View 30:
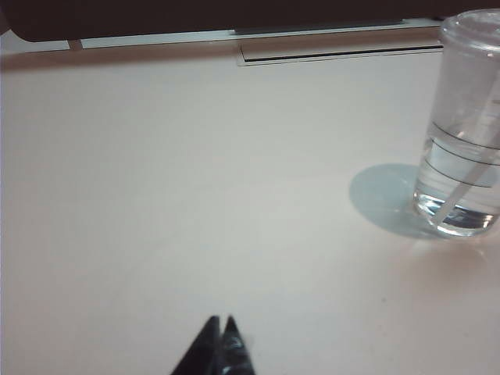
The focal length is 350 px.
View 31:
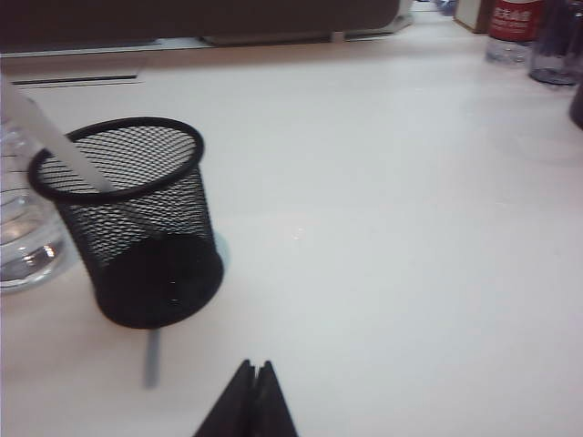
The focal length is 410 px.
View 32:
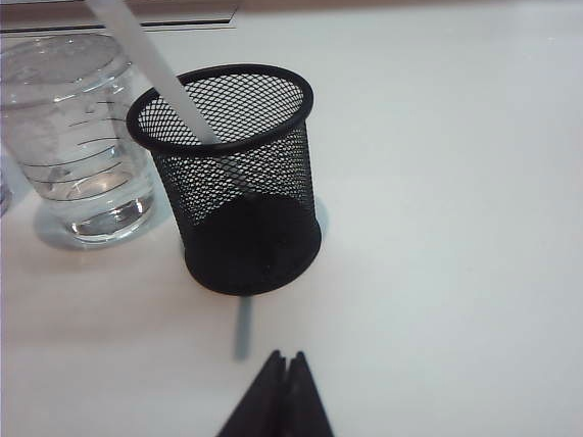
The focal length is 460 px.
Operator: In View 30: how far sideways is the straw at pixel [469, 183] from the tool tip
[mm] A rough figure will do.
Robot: Roughly 160 millimetres right for the straw at pixel [469, 183].
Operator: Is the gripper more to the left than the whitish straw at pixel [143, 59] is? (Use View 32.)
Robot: nope
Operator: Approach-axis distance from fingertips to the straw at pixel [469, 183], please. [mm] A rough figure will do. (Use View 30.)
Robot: That'd be 163 millimetres.
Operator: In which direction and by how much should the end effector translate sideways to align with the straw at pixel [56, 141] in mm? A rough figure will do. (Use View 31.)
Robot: My estimate is 78 millimetres left.
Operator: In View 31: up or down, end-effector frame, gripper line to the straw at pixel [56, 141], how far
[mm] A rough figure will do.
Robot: Just 28 millimetres up.
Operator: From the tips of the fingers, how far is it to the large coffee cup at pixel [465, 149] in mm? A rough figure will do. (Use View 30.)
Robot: Approximately 219 millimetres.
